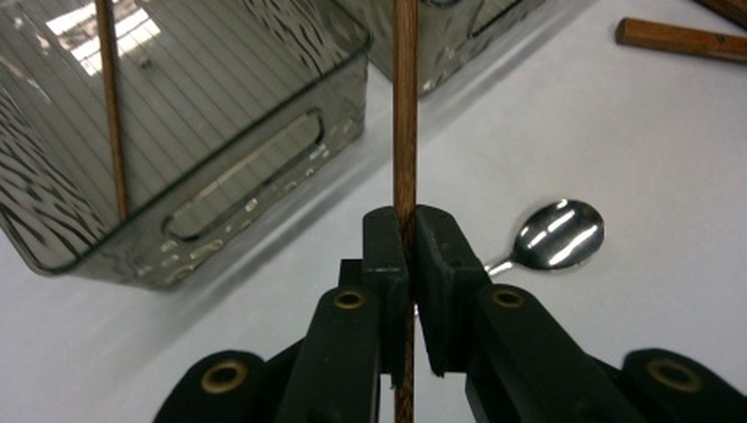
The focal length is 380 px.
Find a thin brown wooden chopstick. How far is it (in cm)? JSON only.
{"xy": [104, 34], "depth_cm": 24.3}
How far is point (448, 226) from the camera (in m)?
0.090
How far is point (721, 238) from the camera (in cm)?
22.0
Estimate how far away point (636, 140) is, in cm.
23.9
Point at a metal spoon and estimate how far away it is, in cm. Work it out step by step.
Pixel: (559, 240)
Opposite edges: (530, 218), (556, 268)
Apparent size = sqrt((556 - 530)**2 + (268 - 218)**2) = 56 px
True size ~ 3.0 cm
Distance = focal length * true size / apparent size = 380 * 3.0 / 56 = 20.4 cm
